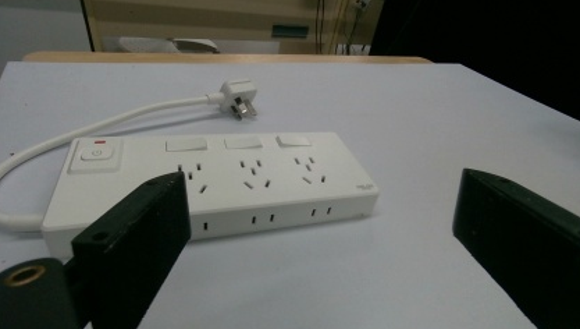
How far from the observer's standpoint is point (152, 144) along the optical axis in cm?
22.5

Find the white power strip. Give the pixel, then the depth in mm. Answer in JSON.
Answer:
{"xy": [217, 183], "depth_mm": 207}

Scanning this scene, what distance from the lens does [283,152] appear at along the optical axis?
9.74 inches

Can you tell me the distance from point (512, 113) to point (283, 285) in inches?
20.22

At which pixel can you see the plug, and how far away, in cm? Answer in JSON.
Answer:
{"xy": [238, 96], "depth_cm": 31.3}

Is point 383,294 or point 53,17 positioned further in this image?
point 53,17

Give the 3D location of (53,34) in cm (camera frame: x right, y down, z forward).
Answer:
(-87.3, -48.1, 110.8)

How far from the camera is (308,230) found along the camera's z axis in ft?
0.722

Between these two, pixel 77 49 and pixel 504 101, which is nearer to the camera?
pixel 504 101

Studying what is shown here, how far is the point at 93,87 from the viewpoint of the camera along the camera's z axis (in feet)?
1.058

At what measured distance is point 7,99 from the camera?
28.1 centimetres

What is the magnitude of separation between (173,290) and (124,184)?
0.074 m

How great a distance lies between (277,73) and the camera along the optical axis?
444 millimetres

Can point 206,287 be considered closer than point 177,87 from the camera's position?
Yes

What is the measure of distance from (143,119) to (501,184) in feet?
0.965

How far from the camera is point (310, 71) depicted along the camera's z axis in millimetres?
476

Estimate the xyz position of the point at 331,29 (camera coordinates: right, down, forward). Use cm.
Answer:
(22.9, -73.7, 165.7)

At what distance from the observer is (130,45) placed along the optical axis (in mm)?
1676

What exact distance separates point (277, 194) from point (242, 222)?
0.098 feet
